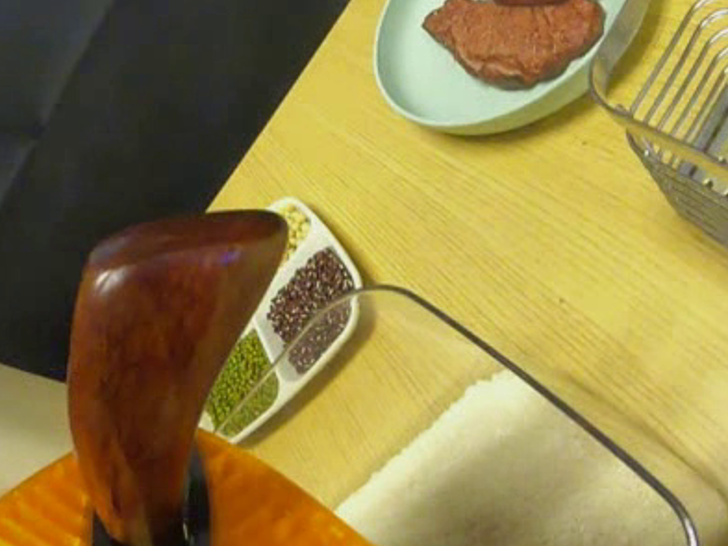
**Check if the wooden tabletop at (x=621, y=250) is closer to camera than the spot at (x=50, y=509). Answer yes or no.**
No.

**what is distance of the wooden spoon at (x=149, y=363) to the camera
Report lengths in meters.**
Roughly 0.080 m from the viewpoint.

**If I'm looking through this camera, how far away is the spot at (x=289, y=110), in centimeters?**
I'd say 52.0 cm.

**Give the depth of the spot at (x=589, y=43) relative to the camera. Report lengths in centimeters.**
Roughly 27.5 cm.

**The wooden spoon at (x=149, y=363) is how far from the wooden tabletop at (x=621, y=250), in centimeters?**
22.4 cm or so.

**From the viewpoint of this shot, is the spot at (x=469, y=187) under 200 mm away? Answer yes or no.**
No.

